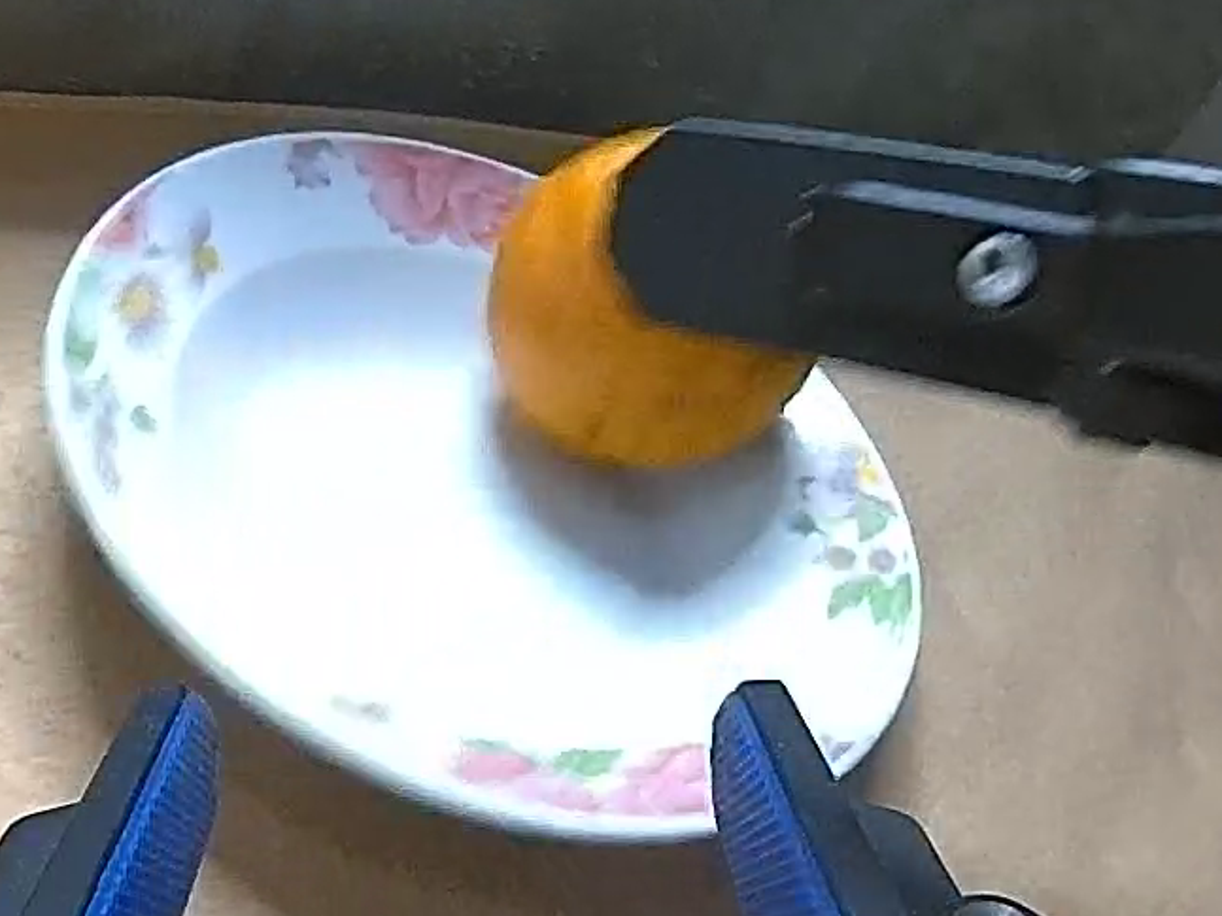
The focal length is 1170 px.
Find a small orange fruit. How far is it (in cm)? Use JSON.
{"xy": [612, 386], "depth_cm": 21.8}
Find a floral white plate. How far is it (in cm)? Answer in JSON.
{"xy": [288, 444], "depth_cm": 22.6}
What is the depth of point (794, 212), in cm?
9.2
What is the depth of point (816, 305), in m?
0.09
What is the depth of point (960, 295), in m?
0.08
